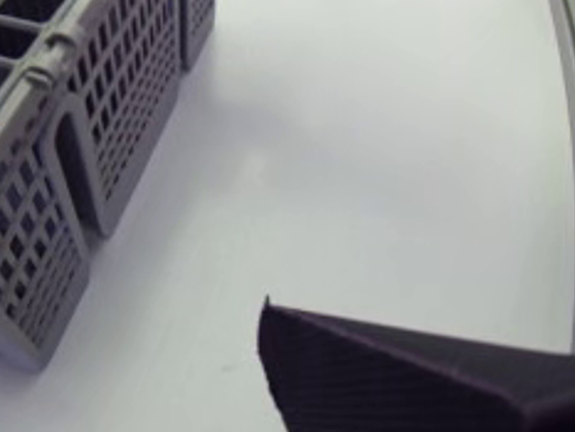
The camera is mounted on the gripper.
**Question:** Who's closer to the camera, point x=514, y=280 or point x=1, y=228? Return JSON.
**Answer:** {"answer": "point x=1, y=228"}

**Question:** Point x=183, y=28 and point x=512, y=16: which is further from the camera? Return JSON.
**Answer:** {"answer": "point x=512, y=16"}

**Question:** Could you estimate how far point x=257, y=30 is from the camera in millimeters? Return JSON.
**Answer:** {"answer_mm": 296}

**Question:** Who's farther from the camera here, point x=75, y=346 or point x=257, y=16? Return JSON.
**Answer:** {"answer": "point x=257, y=16"}

